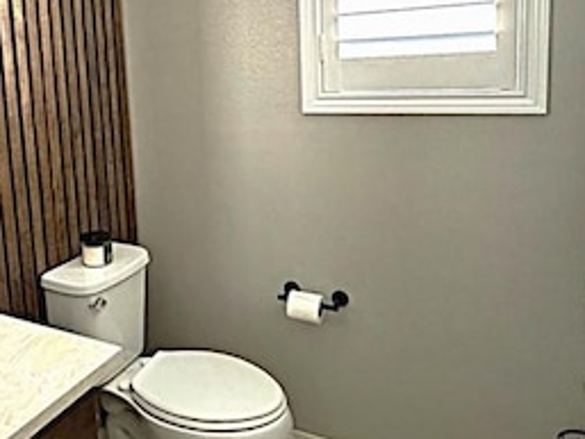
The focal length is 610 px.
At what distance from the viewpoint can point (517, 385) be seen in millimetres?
2032

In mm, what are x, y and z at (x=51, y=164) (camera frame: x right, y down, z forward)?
(-795, -177, 1871)

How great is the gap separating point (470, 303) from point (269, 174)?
27.7 inches

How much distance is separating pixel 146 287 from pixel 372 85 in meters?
1.16

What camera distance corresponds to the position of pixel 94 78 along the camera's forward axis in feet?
6.66

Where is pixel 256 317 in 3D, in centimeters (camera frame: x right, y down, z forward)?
(-16, 34, 227)

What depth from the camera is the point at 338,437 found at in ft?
7.54

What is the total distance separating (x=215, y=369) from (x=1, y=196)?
85 cm

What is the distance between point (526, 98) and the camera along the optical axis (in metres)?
1.78

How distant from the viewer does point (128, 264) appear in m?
2.00

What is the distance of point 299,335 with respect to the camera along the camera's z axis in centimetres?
224

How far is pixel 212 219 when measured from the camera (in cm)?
223

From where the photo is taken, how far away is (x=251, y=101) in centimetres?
205

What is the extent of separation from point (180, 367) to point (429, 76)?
3.81 feet

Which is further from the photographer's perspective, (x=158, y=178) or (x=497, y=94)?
(x=158, y=178)

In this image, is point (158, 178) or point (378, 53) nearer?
point (378, 53)

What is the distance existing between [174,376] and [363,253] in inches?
27.9

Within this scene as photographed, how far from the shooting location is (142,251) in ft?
6.89

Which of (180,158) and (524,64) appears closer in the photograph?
(524,64)

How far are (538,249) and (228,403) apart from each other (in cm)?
96

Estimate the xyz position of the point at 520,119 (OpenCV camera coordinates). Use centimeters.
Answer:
(59, -29, 181)
